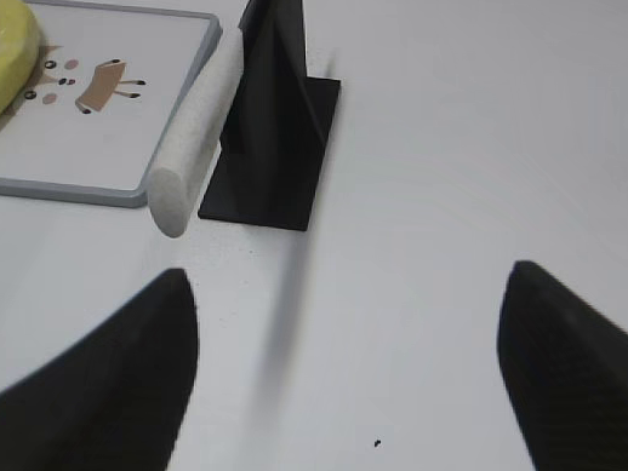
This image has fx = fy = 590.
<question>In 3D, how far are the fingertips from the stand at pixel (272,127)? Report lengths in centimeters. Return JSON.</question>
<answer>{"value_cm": 29.2}</answer>
